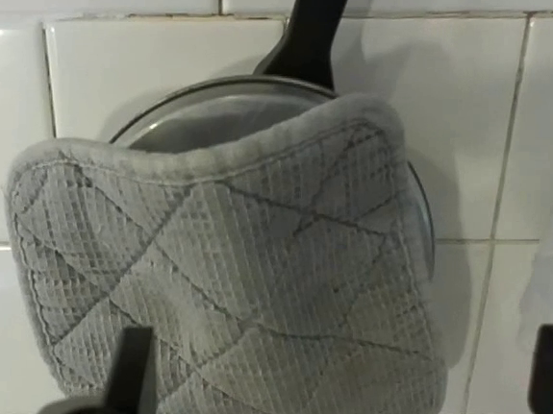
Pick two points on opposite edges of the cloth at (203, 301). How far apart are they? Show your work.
Physical size ~ 16.3 cm
Edges: (32, 327), (428, 268)
Apparent size = sqrt((428 - 32)**2 + (327 - 268)**2) = 400 px
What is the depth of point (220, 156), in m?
0.216
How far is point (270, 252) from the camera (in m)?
0.242
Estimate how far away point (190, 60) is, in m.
0.326
